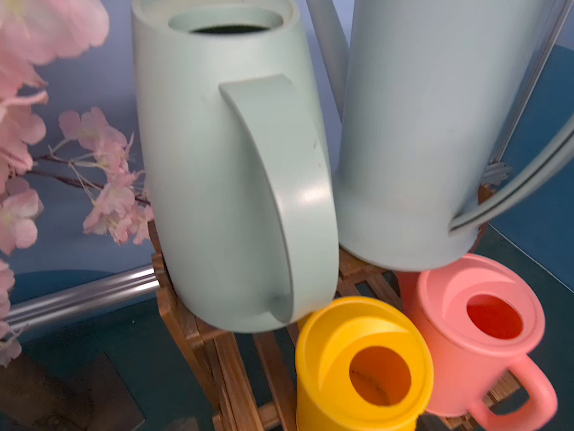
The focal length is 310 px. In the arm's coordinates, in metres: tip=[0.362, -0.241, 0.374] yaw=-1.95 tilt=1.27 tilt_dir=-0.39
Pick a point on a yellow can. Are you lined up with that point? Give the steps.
Yellow can: pixel (353, 392)
Spot straight below the gripper: below the image
Error right in the image ≈ 0.030 m
Error up in the image ≈ 0.044 m
Image right, in the arm's axes = (cos(yaw), sin(yaw)) = (cos(-1.95), sin(-1.95)) = (-0.370, -0.929)
Image up, in the arm's axes = (-sin(yaw), cos(yaw)) = (0.929, -0.370)
Move = error right · image right + error up · image up = 0.030 · (-0.370, -0.929) + 0.044 · (0.929, -0.370) = (0.030, -0.044) m
Goal = tip + move = (0.362, -0.241) + (0.030, -0.044) = (0.392, -0.285) m
Distance to move = √(0.030² + (-0.044)²) = 0.053 m
Lined up (within 0.02 m)? 0.053 ≥ 0.02, so no
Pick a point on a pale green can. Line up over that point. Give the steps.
Pale green can: pixel (224, 175)
Spot straight below the gripper: below the image
Error right in the image ≈ -0.041 m
Error up in the image ≈ 0.093 m
Image right, in the arm's axes = (cos(yaw), sin(yaw)) = (cos(-1.95), sin(-1.95)) = (-0.370, -0.929)
Image up, in the arm's axes = (-sin(yaw), cos(yaw)) = (0.929, -0.370)
Move = error right · image right + error up · image up = -0.041 · (-0.370, -0.929) + 0.093 · (0.929, -0.370) = (0.102, 0.004) m
Goal = tip + move = (0.362, -0.241) + (0.102, 0.004) = (0.464, -0.237) m
Distance to move = √(0.102² + 0.004²) = 0.102 m
Lined up before moving (within 0.02 m)? 0.102 ≥ 0.02, so no
